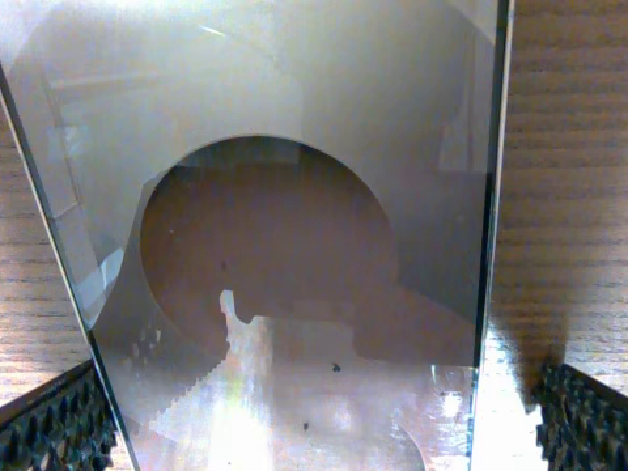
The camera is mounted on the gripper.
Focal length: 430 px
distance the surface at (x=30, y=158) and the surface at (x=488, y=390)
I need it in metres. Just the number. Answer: 0.101
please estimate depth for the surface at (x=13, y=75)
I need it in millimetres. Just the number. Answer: 68
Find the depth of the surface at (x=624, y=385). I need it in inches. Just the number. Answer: 3.6
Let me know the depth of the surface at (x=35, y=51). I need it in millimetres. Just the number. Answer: 66
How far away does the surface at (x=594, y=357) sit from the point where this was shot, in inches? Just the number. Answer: 3.5
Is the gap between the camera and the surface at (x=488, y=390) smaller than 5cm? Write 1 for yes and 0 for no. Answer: 0
